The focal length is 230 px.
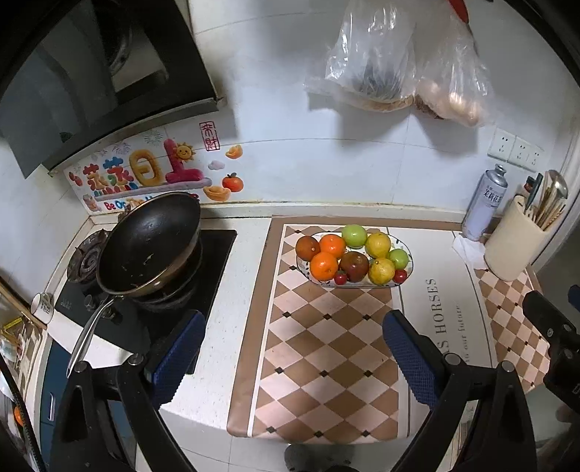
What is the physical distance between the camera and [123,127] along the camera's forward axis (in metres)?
0.39

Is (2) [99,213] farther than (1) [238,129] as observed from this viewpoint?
Yes

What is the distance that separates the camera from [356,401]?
0.31 m

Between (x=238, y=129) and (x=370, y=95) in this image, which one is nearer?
(x=370, y=95)

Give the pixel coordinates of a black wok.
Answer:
[149, 243]

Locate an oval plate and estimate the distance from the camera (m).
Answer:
[410,258], 0.489 m

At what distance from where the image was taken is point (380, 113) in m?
0.42

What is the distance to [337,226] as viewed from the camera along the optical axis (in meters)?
0.62

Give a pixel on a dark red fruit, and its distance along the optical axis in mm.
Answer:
(354, 266), 451 mm

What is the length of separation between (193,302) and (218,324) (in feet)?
0.29

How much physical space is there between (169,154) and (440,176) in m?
0.75

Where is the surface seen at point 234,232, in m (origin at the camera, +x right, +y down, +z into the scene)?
(-0.156, -0.010, 0.632)

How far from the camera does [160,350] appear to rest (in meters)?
0.07

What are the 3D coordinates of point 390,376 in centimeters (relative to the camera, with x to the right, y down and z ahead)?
(19.0, 26.2, 33.7)

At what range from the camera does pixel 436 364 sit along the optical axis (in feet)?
0.21

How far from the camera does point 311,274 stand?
0.49 metres

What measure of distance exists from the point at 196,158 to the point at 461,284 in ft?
2.53

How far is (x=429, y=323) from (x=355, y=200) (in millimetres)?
377

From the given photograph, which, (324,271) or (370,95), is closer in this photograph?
(370,95)

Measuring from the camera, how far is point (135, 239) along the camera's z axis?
1.732 feet
